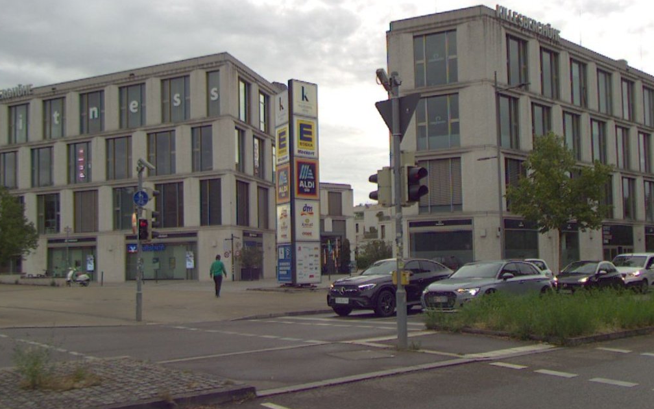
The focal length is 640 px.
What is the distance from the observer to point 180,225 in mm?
48052

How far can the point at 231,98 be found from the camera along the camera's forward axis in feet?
158

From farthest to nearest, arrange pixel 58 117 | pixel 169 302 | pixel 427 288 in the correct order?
pixel 58 117
pixel 169 302
pixel 427 288

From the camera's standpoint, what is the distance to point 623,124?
54.9 m

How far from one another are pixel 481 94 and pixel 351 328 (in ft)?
103

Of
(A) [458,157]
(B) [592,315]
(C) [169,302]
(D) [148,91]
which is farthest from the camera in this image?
(D) [148,91]

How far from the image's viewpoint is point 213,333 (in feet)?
38.0

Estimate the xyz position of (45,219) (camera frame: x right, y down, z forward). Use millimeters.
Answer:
(-24629, 1219, 54402)

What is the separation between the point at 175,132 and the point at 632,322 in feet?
135

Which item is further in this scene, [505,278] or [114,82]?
[114,82]

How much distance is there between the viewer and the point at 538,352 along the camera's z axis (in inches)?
357

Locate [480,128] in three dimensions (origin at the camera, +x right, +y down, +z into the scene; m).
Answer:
(9.41, -4.52, 40.43)

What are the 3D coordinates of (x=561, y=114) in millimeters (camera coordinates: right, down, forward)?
(16892, -6224, 47749)

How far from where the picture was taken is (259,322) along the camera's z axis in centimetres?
1377

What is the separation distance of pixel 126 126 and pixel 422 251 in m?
25.8

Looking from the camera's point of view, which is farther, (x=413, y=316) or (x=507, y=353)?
(x=413, y=316)

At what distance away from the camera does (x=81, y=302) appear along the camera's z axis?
63.5ft

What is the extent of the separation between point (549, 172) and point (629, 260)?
5.92 metres

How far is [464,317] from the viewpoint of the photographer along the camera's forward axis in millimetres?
12387

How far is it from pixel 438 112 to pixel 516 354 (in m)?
41.3

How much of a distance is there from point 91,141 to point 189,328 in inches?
1711

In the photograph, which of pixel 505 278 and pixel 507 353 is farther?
pixel 505 278

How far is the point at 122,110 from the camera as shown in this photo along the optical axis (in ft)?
171
